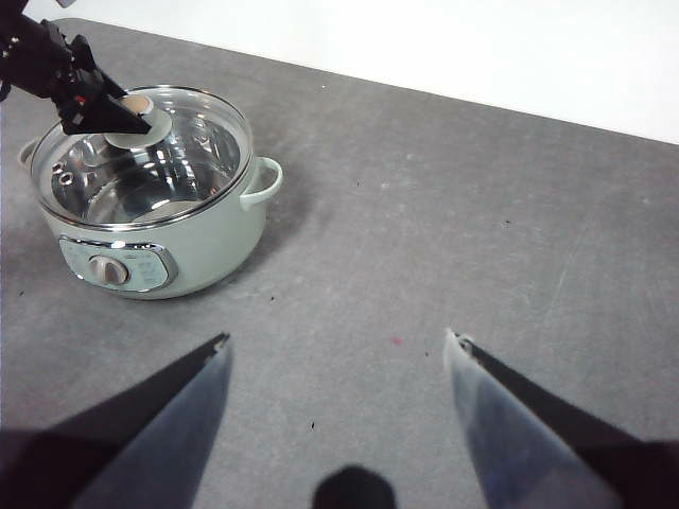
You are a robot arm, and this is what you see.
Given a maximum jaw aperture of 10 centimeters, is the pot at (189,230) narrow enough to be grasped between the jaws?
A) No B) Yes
A
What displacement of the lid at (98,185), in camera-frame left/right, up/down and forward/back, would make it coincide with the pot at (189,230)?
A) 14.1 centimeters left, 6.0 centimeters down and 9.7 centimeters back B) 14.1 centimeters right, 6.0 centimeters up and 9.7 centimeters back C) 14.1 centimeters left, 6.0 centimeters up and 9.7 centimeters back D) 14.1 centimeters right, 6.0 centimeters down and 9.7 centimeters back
D
